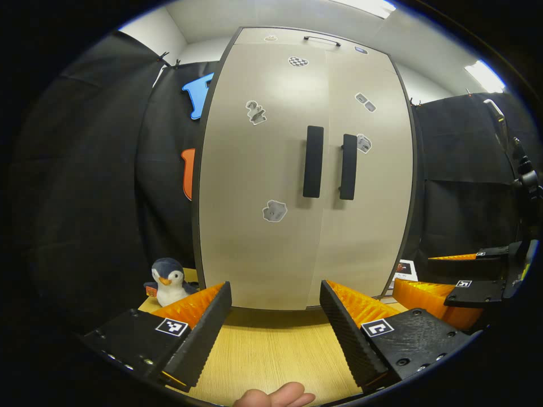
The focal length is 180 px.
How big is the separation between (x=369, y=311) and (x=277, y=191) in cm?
27.6

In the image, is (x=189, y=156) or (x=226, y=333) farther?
(x=189, y=156)

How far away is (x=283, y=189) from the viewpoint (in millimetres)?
334

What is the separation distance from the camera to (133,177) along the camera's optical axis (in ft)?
2.136

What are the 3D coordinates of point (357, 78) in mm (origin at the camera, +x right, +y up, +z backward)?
(206, 355, -307)

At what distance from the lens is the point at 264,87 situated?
0.300 metres

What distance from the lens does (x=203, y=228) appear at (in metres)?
0.335

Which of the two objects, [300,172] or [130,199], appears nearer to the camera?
[300,172]

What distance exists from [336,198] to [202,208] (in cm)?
26.5

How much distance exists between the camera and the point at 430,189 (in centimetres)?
77.4

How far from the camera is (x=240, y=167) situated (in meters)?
0.323

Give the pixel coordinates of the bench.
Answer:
(266,350)

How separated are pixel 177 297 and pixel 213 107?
1.927 ft

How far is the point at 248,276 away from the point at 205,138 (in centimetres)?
32.7

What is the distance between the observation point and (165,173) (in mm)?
755

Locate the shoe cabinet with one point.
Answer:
[305,169]

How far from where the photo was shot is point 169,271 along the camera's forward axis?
422 millimetres

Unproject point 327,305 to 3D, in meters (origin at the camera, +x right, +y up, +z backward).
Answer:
(0.044, -0.093, -0.119)

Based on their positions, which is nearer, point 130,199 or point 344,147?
point 344,147
